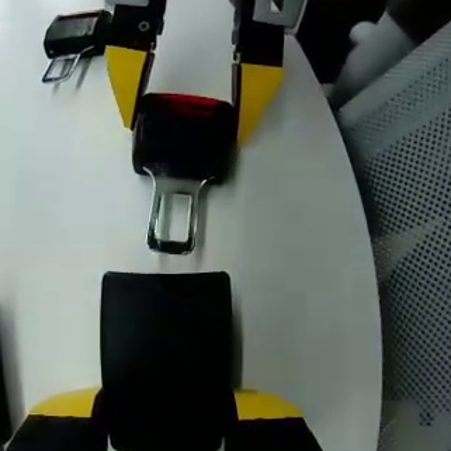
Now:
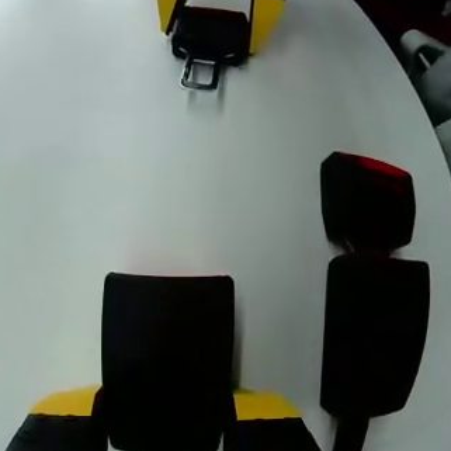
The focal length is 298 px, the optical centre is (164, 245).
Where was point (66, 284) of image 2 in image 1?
out of view
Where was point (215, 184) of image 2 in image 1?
[28, 201]
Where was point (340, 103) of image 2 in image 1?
hidden
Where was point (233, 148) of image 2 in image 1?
[52, 164]
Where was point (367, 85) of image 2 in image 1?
hidden
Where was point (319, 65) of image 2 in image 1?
[177, 63]
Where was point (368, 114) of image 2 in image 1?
hidden
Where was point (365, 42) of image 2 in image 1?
hidden
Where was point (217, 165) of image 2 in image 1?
[33, 182]
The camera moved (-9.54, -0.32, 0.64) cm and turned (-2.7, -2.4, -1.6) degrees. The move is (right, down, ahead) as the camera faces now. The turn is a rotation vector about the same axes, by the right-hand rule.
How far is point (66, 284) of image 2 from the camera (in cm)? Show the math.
In image 1: out of view, so can't triangulate
Depth by eye ≈ 14.0 cm
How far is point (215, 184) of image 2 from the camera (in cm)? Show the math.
In image 1: (28, 201)
Lens distortion: too large to triangulate
Depth by eye ≈ 14.9 cm
